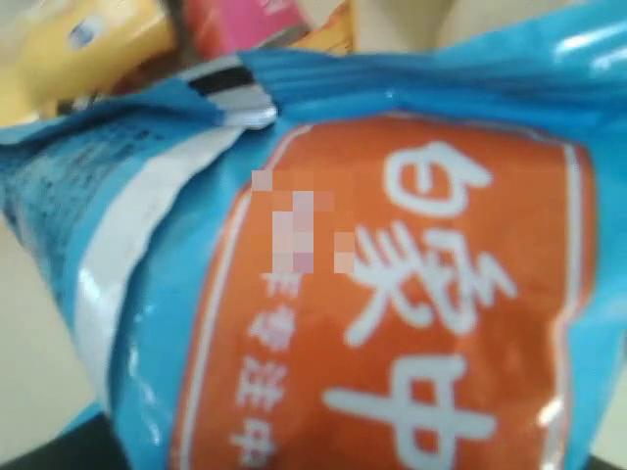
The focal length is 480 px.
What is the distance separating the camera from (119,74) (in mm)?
286

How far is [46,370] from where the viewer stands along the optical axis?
30.9 centimetres

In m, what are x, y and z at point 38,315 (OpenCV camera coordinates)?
(-0.175, 0.065, 0.312)

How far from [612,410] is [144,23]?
393 mm

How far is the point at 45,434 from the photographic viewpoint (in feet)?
1.000

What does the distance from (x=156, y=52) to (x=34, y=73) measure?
0.225 ft

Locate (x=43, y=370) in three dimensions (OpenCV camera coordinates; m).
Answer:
(-0.170, 0.099, 0.309)

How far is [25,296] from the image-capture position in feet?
1.025

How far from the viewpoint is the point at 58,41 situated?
259 mm

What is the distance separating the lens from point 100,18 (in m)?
0.262

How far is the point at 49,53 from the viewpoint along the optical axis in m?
0.258

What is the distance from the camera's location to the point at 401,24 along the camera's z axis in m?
0.347

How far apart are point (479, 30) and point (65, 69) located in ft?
0.763

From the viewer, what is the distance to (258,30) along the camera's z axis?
0.282 meters

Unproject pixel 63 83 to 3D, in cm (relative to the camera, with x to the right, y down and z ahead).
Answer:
(-13.5, -7.1, 26.4)
